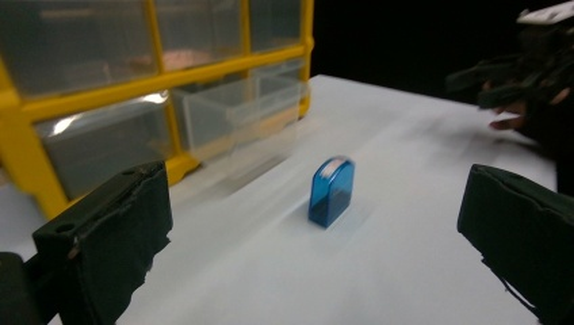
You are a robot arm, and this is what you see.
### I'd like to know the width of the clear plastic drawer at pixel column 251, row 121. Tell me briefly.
Best guess: 13cm.

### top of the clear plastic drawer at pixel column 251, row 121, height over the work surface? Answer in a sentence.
Its top is 10cm up.

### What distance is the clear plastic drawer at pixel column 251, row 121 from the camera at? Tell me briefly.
Somewhere near 30cm.

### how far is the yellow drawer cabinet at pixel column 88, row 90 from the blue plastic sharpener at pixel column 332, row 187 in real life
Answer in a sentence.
The distance is about 23cm.

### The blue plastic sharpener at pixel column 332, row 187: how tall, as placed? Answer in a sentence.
I'd say 6cm.

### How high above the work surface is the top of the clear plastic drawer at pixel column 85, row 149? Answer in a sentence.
It reaches 10cm.

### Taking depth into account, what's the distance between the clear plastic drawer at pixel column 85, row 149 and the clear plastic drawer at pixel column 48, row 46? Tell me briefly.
About 9cm, straight-line.

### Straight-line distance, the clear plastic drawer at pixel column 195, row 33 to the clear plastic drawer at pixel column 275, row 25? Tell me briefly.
Around 13cm, point to point.

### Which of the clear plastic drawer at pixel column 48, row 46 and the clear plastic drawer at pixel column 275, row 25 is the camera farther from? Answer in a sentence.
The clear plastic drawer at pixel column 275, row 25 sits farther back.

